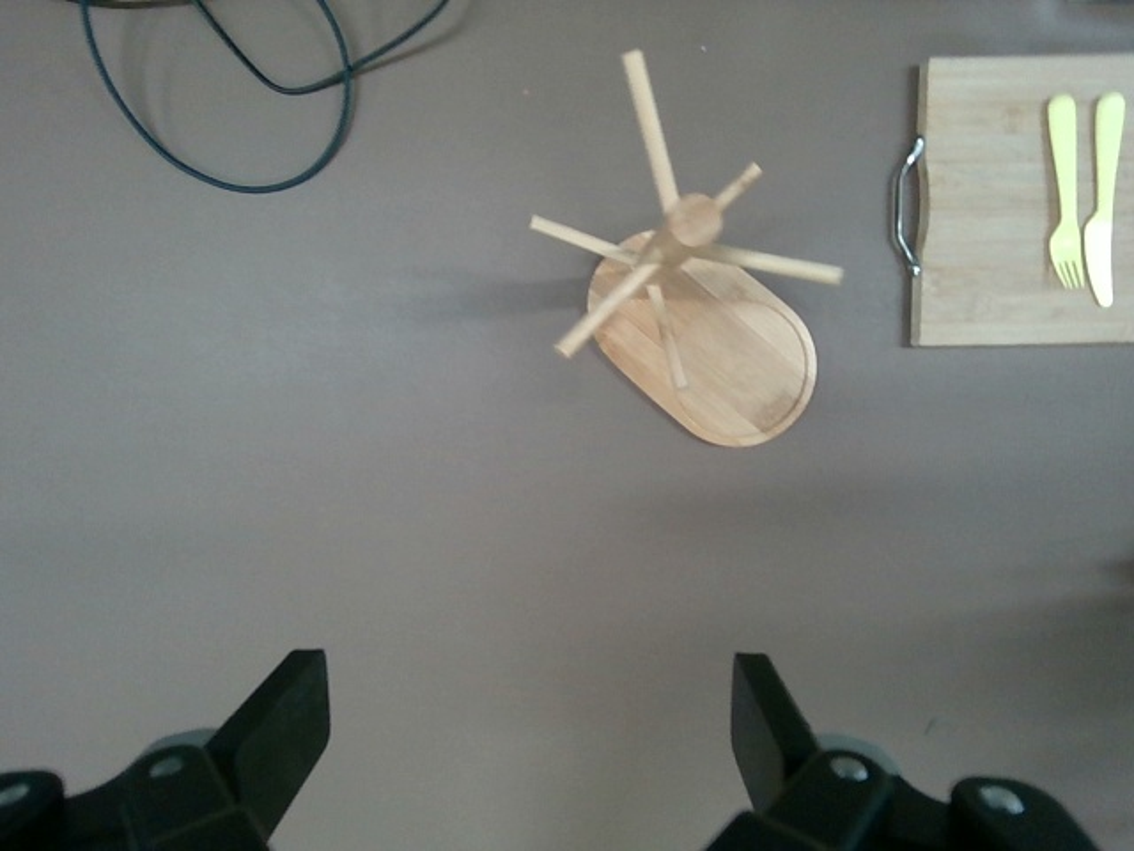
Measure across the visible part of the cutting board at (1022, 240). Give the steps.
Actual span ≈ 23.6 cm
Edge pixels: (1022, 57), (1022, 343)
Apparent span = 343 - 57 = 286 px
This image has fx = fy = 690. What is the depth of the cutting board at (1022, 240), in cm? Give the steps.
Distance from the camera = focal length × actual span / apparent span = 690 × 23.6 / 286 = 56.9 cm
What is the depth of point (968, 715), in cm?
64.4
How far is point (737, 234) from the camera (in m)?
0.596
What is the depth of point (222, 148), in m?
0.584
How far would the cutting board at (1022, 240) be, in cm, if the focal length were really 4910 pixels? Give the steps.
Distance from the camera = focal length × actual span / apparent span = 4910 × 23.6 / 286 = 405.2 cm
